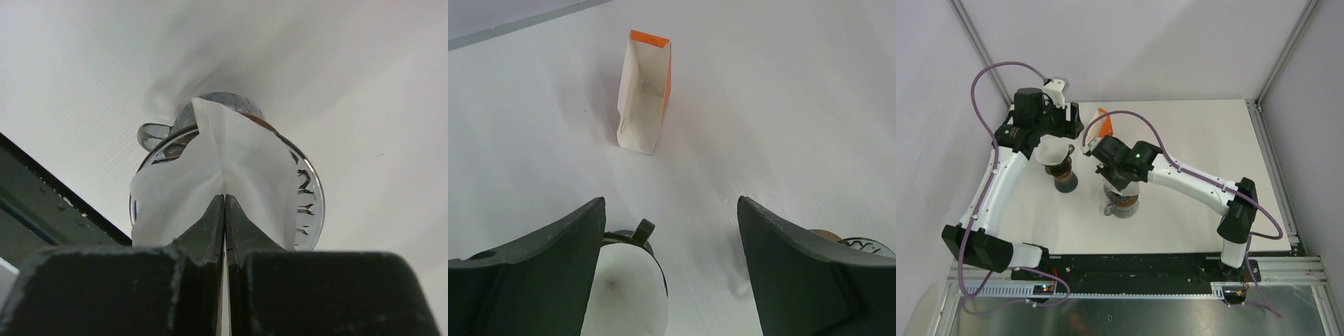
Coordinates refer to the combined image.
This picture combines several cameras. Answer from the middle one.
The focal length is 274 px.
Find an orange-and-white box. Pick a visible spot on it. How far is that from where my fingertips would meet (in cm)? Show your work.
Where the fingertips would meet: pixel (671, 202), depth ≈ 14.9 cm
Orange-and-white box: pixel (644, 94), depth ≈ 46.4 cm
Ahead = object depth - fingertip depth = 46.4 - 14.9 = 31.5 cm
Right of the fingertips ≈ -4.8 cm
Down from the fingertips ≈ -14.6 cm
Straight-line distance = sqrt(ahead^2 + right^2 + down^2) = sqrt(31.5^2 + (-4.8)^2 + (-14.6)^2) = 35.0 cm
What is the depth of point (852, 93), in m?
0.51
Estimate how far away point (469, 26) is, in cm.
45.8
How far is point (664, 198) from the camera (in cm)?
44.2
